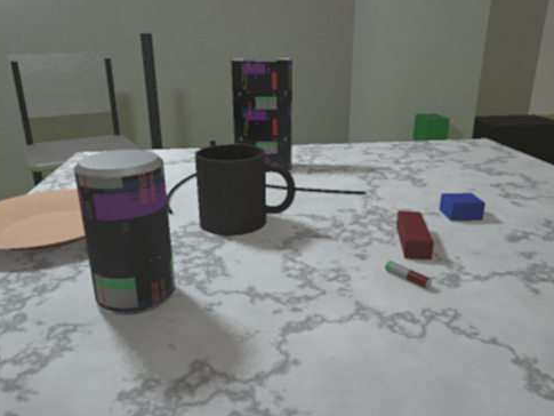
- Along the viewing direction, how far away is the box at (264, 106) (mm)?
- The depth is 711 mm.
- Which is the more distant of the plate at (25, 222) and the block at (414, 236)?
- The plate is the farther one.
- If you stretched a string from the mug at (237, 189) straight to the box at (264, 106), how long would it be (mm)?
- 261 mm
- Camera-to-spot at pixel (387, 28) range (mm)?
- Around 2401 mm.
